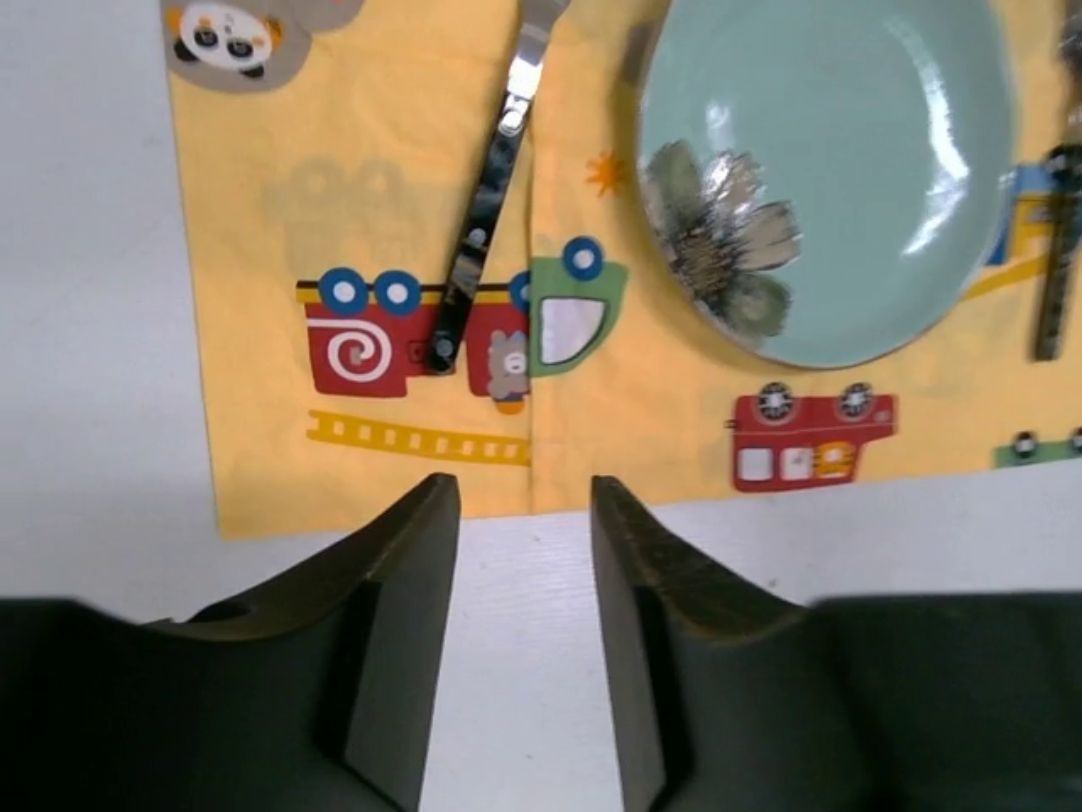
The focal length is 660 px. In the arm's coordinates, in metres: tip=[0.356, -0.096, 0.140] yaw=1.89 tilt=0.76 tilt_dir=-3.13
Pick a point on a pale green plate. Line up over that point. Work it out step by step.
Pale green plate: pixel (869, 109)
Going straight down, the gripper lands at: (444, 401)
Gap right in the image ~ 0.198 m
Gap up in the image ~ 0.126 m
Image right, in the arm's axes = (cos(yaw), sin(yaw)) = (cos(1.89), sin(1.89)) = (-0.314, 0.949)
Image up, in the arm's axes = (-sin(yaw), cos(yaw)) = (-0.949, -0.314)
Move = gap right * image right + gap up * image up = 0.198 * (-0.314, 0.949) + 0.126 * (-0.949, -0.314) = (-0.182, 0.148) m
Target = tip + move = (0.356, -0.096) + (-0.182, 0.148) = (0.174, 0.052) m
Length of the move = sqrt((-0.182)**2 + 0.148**2) = 0.235 m
Lined up to begin with (within 0.02 m)? 0.235 >= 0.02, so no
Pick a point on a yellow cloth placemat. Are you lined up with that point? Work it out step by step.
Yellow cloth placemat: pixel (332, 119)
Going straight down, the gripper lands at: (444, 401)
Gap right in the image ~ -0.038 m
Gap up in the image ~ 0.108 m
Image right, in the arm's axes = (cos(yaw), sin(yaw)) = (cos(1.89), sin(1.89)) = (-0.314, 0.949)
Image up, in the arm's axes = (-sin(yaw), cos(yaw)) = (-0.949, -0.314)
Move = gap right * image right + gap up * image up = -0.038 * (-0.314, 0.949) + 0.108 * (-0.949, -0.314) = (-0.091, -0.070) m
Target = tip + move = (0.356, -0.096) + (-0.091, -0.070) = (0.265, -0.166) m
Length of the move = sqrt((-0.091)**2 + (-0.070)**2) = 0.115 m
Lined up (within 0.02 m)? 0.115 >= 0.02, so no
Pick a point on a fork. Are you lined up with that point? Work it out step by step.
Fork: pixel (509, 142)
Going straight down, the gripper lands at: (444, 401)
Gap right in the image ~ 0.027 m
Gap up in the image ~ 0.102 m
Image right, in the arm's axes = (cos(yaw), sin(yaw)) = (cos(1.89), sin(1.89)) = (-0.314, 0.949)
Image up, in the arm's axes = (-sin(yaw), cos(yaw)) = (-0.949, -0.314)
Move = gap right * image right + gap up * image up = 0.027 * (-0.314, 0.949) + 0.102 * (-0.949, -0.314) = (-0.105, -0.006) m
Target = tip + move = (0.356, -0.096) + (-0.105, -0.006) = (0.251, -0.102) m
Length of the move = sqrt((-0.105)**2 + (-0.006)**2) = 0.105 m
Lined up (within 0.02 m)? 0.105 >= 0.02, so no
